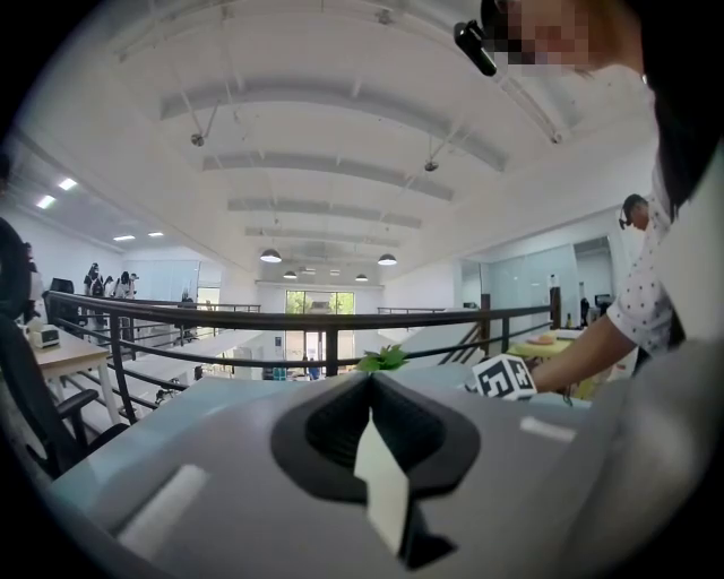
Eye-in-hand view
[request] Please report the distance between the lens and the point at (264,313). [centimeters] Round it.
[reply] About 72 centimeters.
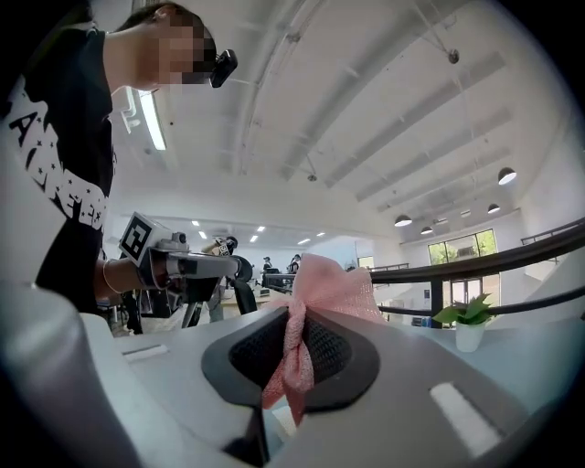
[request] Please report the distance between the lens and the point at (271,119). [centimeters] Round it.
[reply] About 216 centimeters.
